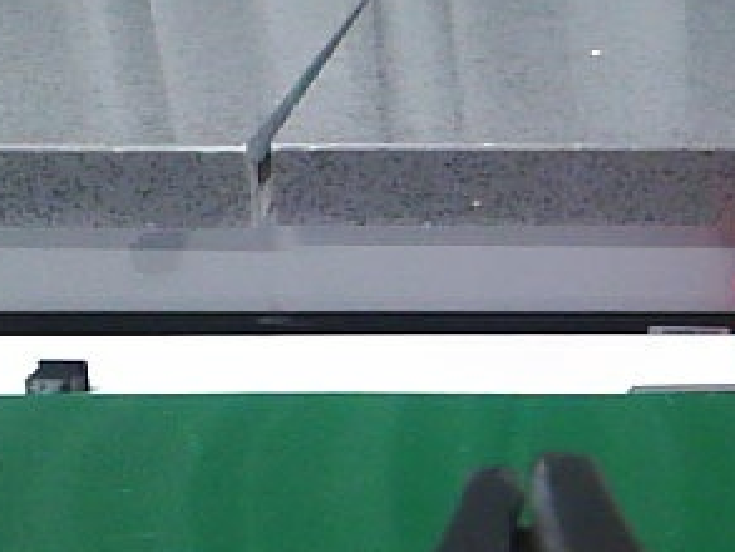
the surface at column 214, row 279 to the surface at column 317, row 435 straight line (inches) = 9.0
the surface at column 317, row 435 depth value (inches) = 14.8
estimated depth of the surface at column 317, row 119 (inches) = 22.7
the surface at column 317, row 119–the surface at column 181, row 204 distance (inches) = 2.9
